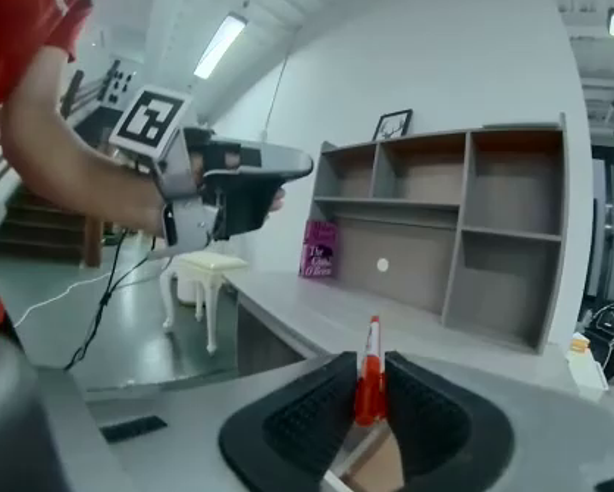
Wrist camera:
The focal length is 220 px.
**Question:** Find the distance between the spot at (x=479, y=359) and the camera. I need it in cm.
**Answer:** Roughly 31.4cm

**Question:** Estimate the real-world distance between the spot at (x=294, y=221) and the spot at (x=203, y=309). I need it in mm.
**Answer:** Roughly 819mm

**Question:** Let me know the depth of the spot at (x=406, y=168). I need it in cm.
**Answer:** Roughly 73.7cm

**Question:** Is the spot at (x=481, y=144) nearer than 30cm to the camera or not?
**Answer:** No

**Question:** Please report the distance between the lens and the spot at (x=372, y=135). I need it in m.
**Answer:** Roughly 0.886m

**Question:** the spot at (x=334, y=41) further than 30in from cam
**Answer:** Yes

